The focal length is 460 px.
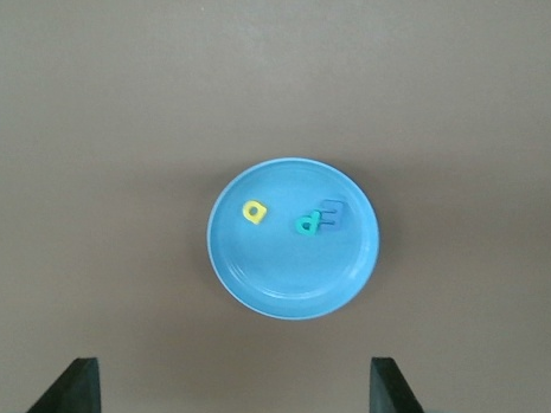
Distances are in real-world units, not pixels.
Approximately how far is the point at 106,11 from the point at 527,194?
52.7cm

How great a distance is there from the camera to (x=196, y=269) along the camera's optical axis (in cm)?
57.4

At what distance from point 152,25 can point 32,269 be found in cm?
34.1

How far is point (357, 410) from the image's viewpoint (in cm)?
61.7

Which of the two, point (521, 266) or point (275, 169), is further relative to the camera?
point (521, 266)

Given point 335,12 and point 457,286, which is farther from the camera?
point 457,286

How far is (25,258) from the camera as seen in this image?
576 mm

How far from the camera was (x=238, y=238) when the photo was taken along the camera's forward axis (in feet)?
1.814

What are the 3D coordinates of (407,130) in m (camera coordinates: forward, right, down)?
(0.525, 0.150, -0.087)

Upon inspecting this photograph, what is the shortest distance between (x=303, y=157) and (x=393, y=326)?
243 millimetres

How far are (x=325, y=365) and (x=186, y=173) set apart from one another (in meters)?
0.304

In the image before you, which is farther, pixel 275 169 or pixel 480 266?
pixel 480 266

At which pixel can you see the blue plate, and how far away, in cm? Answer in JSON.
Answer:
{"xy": [287, 283], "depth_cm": 56.7}

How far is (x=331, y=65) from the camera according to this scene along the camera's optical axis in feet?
1.672

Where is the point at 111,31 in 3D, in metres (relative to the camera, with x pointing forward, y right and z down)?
(0.506, -0.184, -0.197)

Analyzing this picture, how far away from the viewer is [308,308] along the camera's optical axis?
1.848 ft

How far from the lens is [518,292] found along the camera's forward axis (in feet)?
1.870

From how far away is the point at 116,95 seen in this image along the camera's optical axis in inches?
20.60
